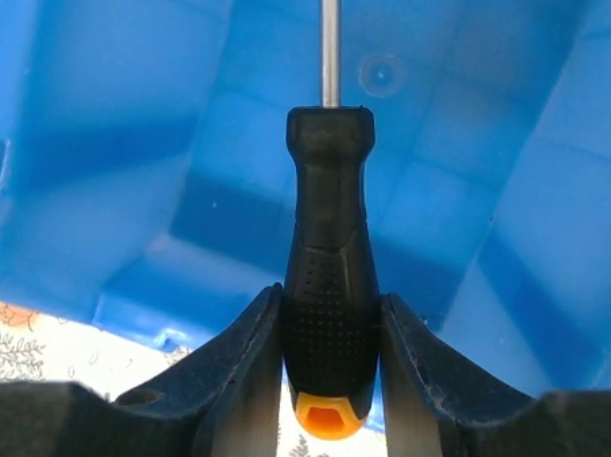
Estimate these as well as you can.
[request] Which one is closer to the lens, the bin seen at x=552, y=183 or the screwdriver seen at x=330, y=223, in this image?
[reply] screwdriver
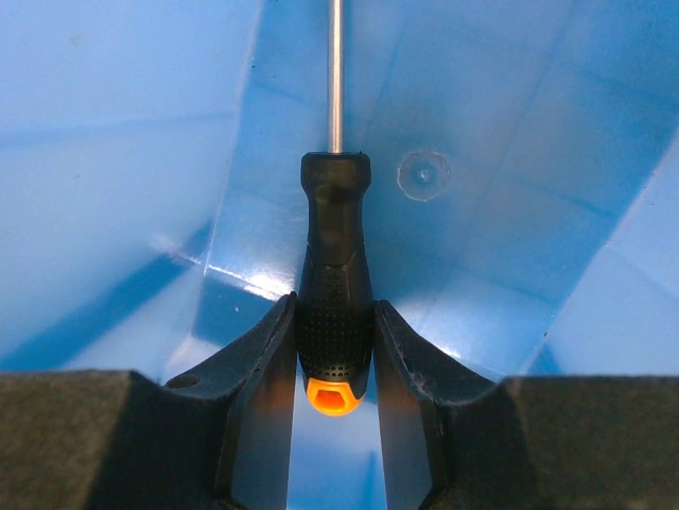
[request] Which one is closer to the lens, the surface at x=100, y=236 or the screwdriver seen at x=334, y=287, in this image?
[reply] surface at x=100, y=236
